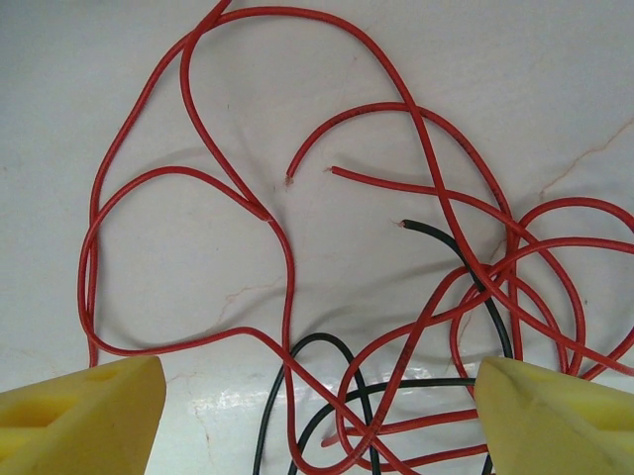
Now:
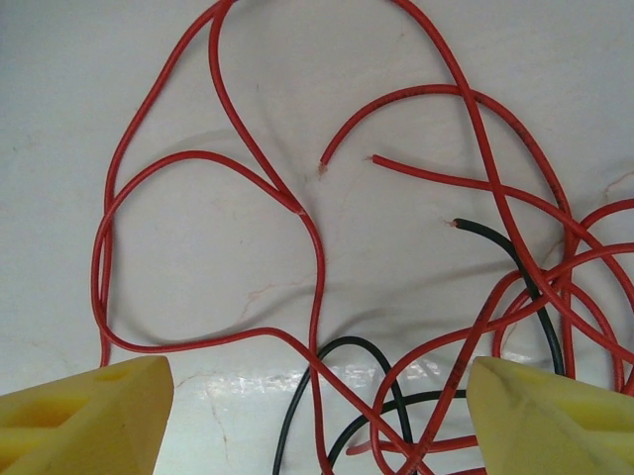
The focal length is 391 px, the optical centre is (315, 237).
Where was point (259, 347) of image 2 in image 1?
[236, 347]
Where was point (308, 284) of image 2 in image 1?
[279, 286]
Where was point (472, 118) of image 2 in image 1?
[418, 131]
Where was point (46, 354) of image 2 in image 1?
[35, 362]
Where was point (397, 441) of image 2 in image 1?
[359, 426]
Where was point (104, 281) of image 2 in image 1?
[90, 290]
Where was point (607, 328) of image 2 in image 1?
[550, 317]
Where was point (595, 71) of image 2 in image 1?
[523, 88]
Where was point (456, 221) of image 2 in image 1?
[404, 221]
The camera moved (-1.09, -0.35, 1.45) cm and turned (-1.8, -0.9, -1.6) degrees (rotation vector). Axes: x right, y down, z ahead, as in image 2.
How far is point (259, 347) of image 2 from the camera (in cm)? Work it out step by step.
Match in image 1: (236, 347)
Lens distortion: small
With the camera's turn undone = (236, 347) rotated by (1.8, 0.9, 1.6) degrees = (240, 331)
Parallax in x = 240 − 259 = -19 px
Pixels from centre = 240 − 315 = -75 px
Depth = (focal length × move right − pixels from centre × move ahead) ÷ parallax = (391 × (-1.09) − (-75) × 1.45) ÷ (-19) = (-426.19 − (-108.75)) ÷ (-19) = -317.44 ÷ (-19) = 16.7 cm
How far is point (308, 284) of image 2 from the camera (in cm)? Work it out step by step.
Match in image 1: (279, 286)
Lens distortion: small
With the camera's turn undone = (279, 286) rotated by (1.8, 0.9, 1.6) degrees = (284, 273)
Parallax in x = 284 − 308 = -24 px
Pixels from centre = 284 − 315 = -31 px
Depth = (focal length × move right − pixels from centre × move ahead) ÷ parallax = (391 × (-1.09) − (-31) × 1.45) ÷ (-24) = (-426.19 − (-44.95)) ÷ (-24) = -381.24 ÷ (-24) = 15.9 cm
